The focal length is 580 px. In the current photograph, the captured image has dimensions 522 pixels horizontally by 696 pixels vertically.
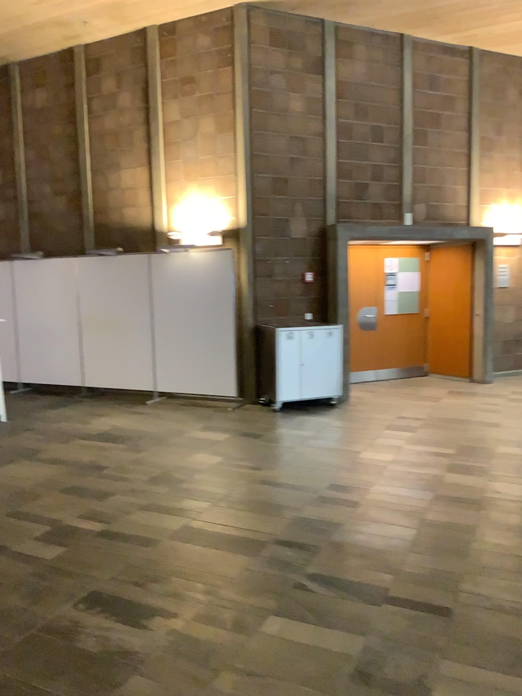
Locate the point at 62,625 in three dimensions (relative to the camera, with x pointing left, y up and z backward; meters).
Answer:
(0.89, -1.25, -2.60)

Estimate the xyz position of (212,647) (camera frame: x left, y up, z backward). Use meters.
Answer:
(0.21, -1.25, -2.41)

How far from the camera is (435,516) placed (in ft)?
12.1

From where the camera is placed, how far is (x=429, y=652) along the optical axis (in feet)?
7.70

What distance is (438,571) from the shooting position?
3000 mm

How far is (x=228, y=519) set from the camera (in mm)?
3721

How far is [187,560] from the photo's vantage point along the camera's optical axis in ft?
10.4

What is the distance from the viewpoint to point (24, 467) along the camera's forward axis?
490 centimetres

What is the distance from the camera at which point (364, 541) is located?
3369 mm

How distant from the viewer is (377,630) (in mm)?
2502

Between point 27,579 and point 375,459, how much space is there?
9.42 feet

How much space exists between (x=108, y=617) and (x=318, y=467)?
93.8 inches

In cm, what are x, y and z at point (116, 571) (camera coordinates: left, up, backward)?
(77, -119, -308)

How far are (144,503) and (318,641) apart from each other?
1.91 m

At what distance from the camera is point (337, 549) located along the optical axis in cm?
328
